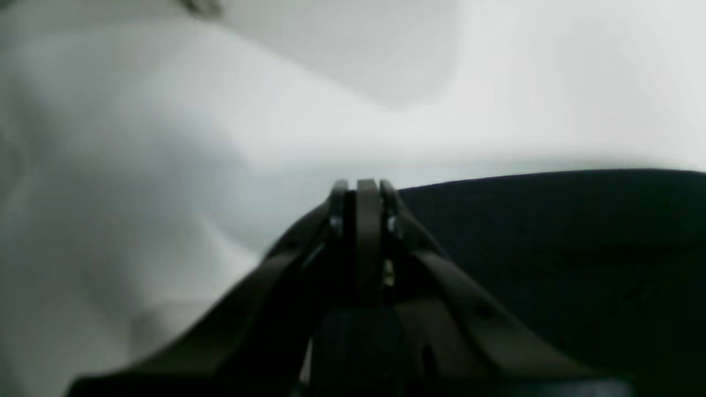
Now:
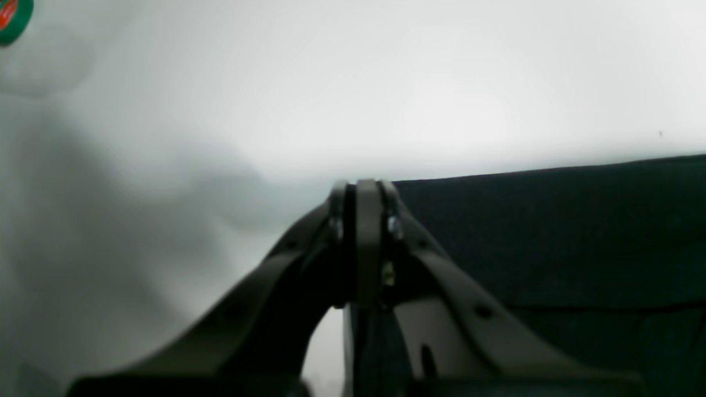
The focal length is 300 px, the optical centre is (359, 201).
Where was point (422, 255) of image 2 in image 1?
on the gripper
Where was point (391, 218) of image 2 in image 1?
on the gripper
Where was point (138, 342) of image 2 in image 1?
out of view
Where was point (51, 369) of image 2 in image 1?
out of view
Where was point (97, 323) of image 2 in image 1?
out of view
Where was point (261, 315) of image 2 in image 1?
on the gripper
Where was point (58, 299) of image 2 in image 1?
out of view
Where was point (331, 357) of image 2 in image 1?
out of view
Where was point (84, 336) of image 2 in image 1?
out of view
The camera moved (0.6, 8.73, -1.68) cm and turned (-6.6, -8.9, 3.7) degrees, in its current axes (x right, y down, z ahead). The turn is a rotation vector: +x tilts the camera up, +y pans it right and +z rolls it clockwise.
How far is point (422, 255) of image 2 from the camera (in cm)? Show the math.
Same point in image 1: it moves with the camera, so can't triangulate
Estimated depth ≈ 8.2 cm
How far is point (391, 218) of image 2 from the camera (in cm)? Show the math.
Same point in image 1: it moves with the camera, so can't triangulate
Estimated depth ≈ 9.7 cm
